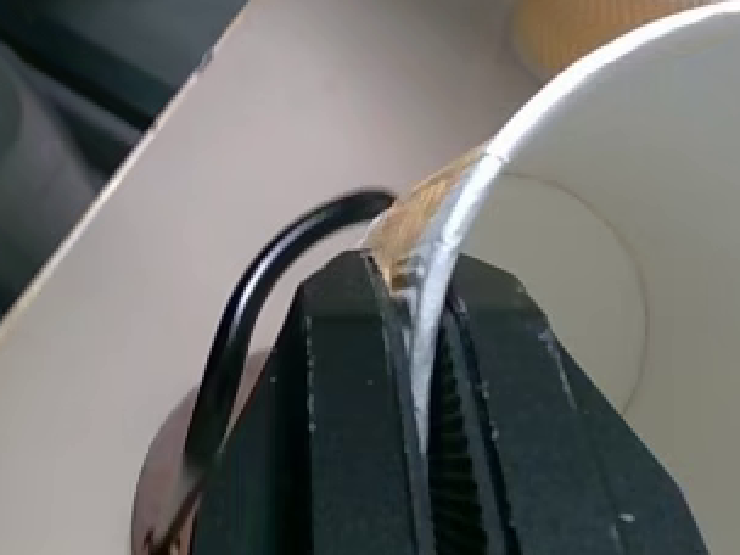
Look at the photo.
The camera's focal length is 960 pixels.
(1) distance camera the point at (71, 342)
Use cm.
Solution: 28.4 centimeters
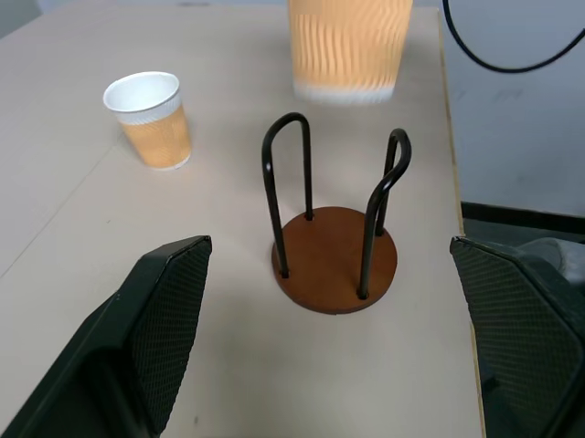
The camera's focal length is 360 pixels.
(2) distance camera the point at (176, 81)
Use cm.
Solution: 35.2 centimeters
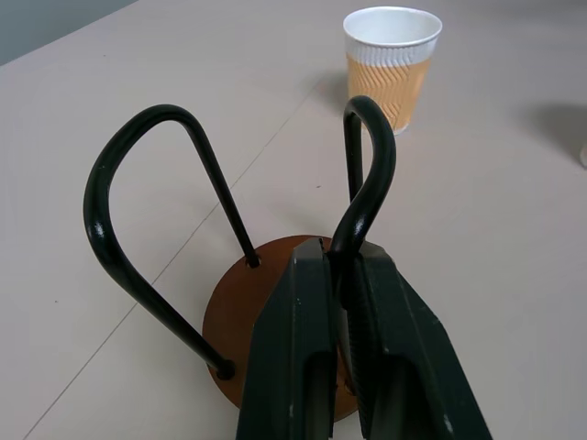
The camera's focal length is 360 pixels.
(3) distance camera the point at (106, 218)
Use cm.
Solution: 8.8 centimeters
